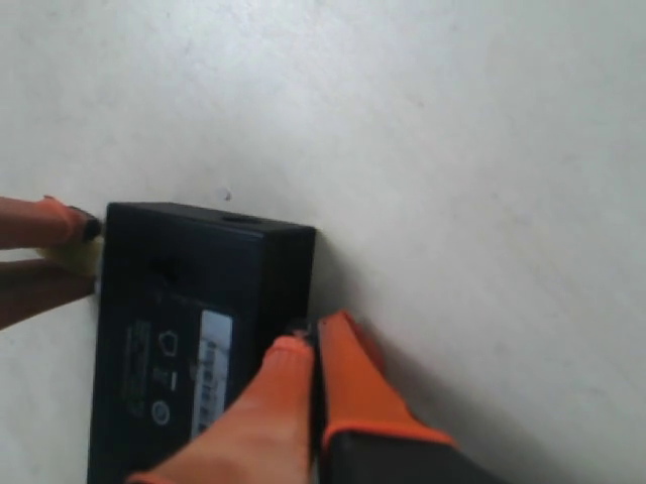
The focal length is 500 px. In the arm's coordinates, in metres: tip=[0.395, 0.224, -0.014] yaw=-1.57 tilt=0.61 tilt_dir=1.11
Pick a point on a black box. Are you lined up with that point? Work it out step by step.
Black box: pixel (203, 284)
Spot straight below the gripper: (318, 351)
Offset right in the picture ~ -0.017 m
Offset up in the picture ~ 0.018 m
Picture right, in the arm's axes = (cos(yaw), sin(yaw)) = (cos(-1.57), sin(-1.57)) = (0.001, -1.000)
Picture up, in the arm's axes = (-sin(yaw), cos(yaw)) = (1.000, 0.001)
Move = offset right * picture right + offset up * picture up = -0.017 * (0.001, -1.000) + 0.018 * (1.000, 0.001) = (0.018, 0.017) m
New position = tip + move = (0.395, 0.224) + (0.018, 0.017) = (0.413, 0.241) m
Distance to move = sqrt(0.018**2 + 0.017**2) = 0.025 m
Lined up (within 0.02 m)? 0.025 >= 0.02, so no
